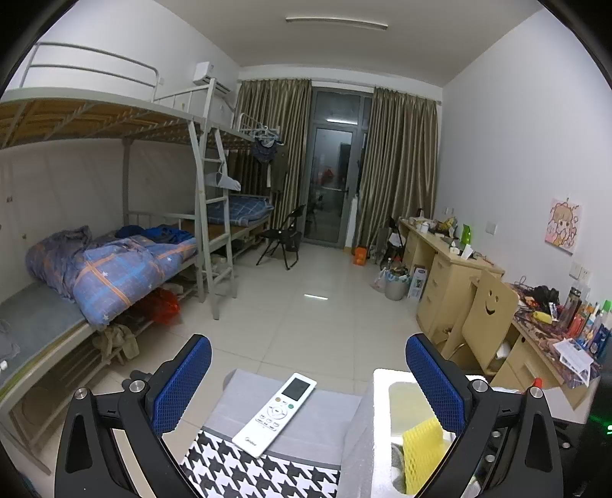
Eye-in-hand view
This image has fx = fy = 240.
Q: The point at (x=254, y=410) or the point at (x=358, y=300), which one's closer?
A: point at (x=254, y=410)
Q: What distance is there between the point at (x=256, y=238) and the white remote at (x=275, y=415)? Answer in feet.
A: 10.5
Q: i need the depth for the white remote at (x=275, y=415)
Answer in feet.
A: 1.1
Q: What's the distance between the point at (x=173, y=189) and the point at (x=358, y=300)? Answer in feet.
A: 8.4
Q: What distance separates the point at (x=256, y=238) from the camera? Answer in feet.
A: 11.1
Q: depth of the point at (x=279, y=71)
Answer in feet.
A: 9.5
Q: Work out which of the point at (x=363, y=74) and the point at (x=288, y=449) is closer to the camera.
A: point at (x=288, y=449)
